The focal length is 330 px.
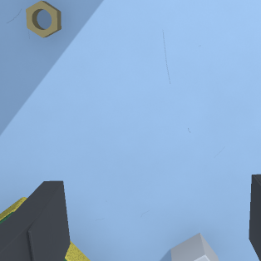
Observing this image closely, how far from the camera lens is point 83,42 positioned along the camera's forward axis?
22.5 centimetres

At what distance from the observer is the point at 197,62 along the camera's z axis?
22.5 centimetres

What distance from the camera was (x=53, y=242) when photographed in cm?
10.0

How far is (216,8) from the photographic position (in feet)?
0.701

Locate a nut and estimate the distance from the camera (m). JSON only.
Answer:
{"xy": [33, 20], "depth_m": 0.215}

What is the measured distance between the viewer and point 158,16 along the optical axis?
21.7 cm

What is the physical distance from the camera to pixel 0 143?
25.1 cm

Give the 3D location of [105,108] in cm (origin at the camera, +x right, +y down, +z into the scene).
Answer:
(-1.8, -1.6, 23.9)

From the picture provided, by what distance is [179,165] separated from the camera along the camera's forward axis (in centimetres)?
25.0

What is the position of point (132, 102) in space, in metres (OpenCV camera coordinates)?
(0.002, -0.020, 0.236)

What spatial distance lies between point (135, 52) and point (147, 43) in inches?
0.39

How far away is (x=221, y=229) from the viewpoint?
0.266 metres
